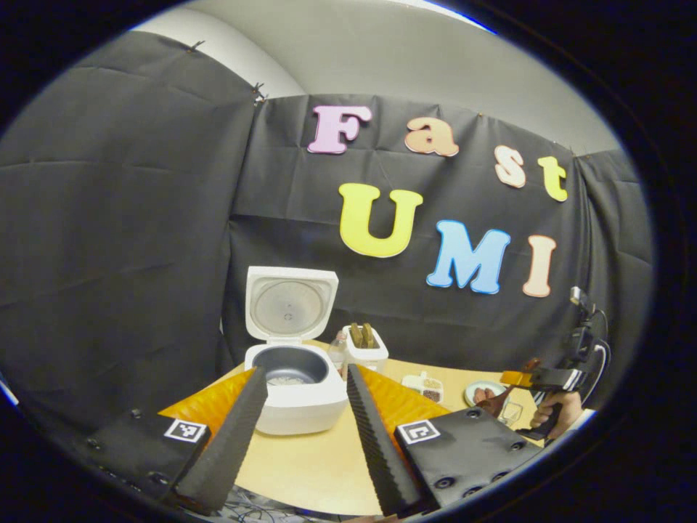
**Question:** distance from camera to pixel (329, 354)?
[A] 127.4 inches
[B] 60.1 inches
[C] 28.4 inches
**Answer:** C

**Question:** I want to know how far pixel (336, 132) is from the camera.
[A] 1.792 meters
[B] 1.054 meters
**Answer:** B

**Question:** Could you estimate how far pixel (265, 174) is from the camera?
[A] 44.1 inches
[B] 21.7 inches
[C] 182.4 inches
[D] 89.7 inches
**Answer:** A

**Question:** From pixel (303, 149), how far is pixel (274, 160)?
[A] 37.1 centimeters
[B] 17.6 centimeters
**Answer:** B

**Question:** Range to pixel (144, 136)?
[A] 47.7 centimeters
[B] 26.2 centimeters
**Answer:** A

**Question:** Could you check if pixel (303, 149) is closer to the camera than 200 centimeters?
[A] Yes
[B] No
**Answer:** A

